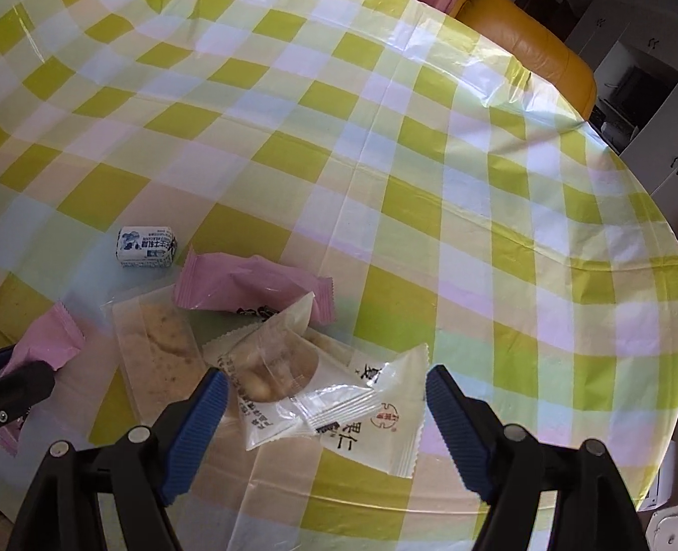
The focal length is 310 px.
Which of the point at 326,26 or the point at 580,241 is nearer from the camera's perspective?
the point at 580,241

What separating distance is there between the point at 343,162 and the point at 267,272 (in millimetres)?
152

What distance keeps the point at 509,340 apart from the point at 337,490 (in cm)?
17.6

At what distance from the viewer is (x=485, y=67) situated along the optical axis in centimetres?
34.0

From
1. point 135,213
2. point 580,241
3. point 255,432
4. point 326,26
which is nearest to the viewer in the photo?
point 255,432

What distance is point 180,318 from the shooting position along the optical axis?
0.433 ft

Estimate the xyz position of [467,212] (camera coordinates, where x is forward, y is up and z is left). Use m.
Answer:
(0.282, 0.063, -0.125)

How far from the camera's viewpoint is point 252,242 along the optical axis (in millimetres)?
190

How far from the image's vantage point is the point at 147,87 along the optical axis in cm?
24.4

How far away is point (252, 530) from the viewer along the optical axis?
0.344 feet

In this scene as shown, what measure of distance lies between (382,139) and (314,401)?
273 millimetres

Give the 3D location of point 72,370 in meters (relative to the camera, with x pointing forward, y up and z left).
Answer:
(0.111, -0.047, 0.139)

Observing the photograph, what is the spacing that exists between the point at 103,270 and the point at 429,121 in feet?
1.185

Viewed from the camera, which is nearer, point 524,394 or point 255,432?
point 255,432

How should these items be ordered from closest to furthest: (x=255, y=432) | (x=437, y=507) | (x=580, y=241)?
(x=255, y=432), (x=437, y=507), (x=580, y=241)

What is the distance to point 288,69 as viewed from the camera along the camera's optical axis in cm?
30.9

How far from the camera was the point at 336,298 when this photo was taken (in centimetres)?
18.9

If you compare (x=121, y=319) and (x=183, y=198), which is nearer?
(x=121, y=319)

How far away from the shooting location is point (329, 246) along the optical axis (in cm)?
20.8

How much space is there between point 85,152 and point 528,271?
421 mm

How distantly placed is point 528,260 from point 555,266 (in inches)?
1.60

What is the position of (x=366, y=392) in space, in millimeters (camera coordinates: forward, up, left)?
(114, -46, -11)

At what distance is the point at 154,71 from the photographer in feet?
0.844
